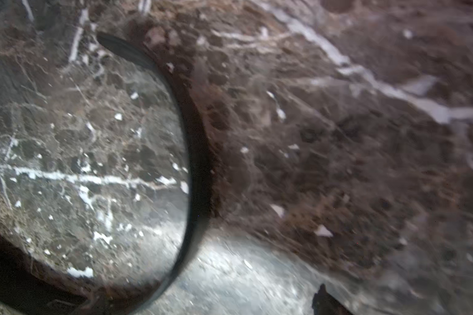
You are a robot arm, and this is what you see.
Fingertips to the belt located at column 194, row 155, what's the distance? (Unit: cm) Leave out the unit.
7.6
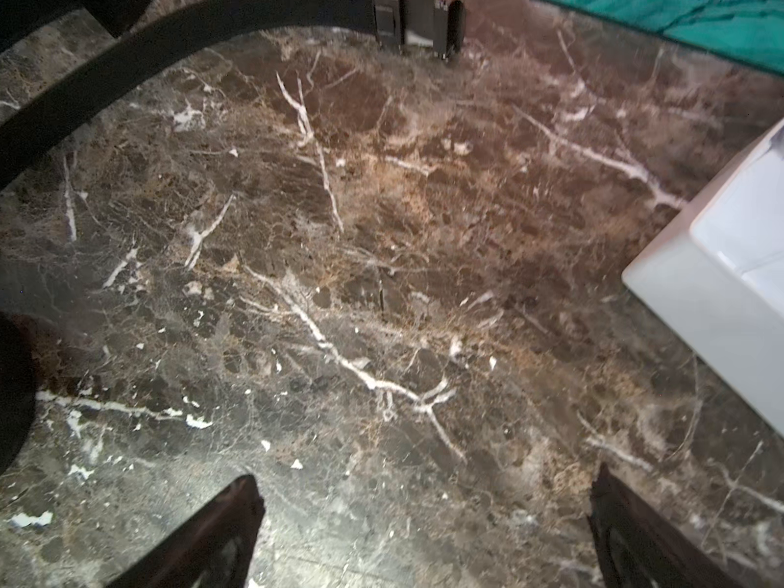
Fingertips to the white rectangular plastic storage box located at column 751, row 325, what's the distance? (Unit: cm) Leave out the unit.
22.4
